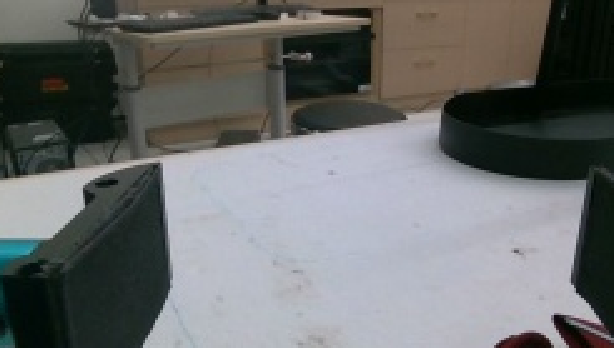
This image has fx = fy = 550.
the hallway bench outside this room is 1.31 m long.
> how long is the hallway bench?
the hallway bench is 1.31 m long.
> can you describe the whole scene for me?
two black gripper fingers reach in from the left and right over a white tabletop with some smudges and marks. a round black tray-like thing with a raised rim sits on the right, with something red at the bottom right and something teal at the left edge. behind it there's a desk, a round dark stool seat and light wooden drawers.
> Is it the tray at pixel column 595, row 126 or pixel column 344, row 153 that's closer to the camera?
pixel column 344, row 153
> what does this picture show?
a gripper's view across a marked white tabletop with a shallow round black container on it, in a room with a desk and drawers behind.
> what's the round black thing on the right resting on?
the white tabletop
